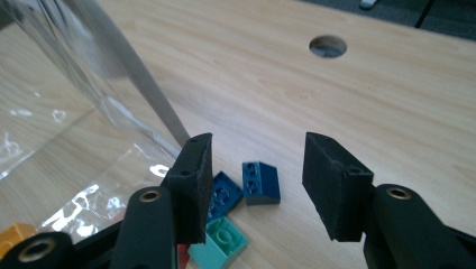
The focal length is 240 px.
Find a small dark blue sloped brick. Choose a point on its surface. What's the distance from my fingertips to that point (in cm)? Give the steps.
Where the fingertips would meet: at (256, 148), depth ≈ 11.2 cm
Small dark blue sloped brick: at (259, 173), depth ≈ 21.1 cm
Ahead = object depth − fingertip depth = 21.1 − 11.2 = 9.9 cm
Right of the fingertips ≈ 1.0 cm
Down from the fingertips ≈ 2.7 cm
Straight-line distance = √(ahead² + right² + down²) = √(9.9² + 1.0² + 2.7²) = 10.3 cm
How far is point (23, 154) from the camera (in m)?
0.291
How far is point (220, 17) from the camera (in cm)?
39.8
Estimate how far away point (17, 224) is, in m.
0.214
